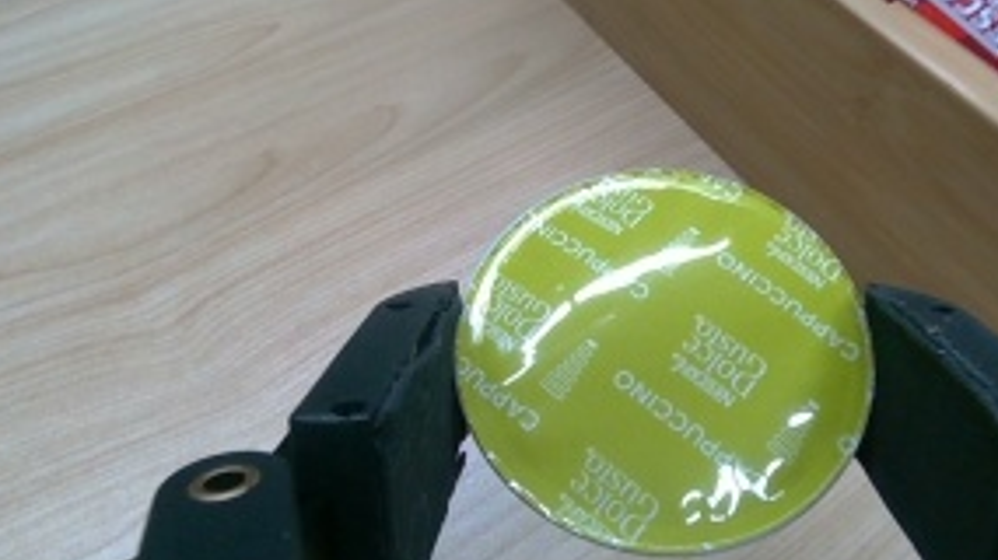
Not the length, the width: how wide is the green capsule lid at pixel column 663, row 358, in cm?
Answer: The true width of the green capsule lid at pixel column 663, row 358 is 4.7 centimeters.
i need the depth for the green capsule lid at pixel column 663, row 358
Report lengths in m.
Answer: In this image, the depth of the green capsule lid at pixel column 663, row 358 is roughly 0.083 meters.
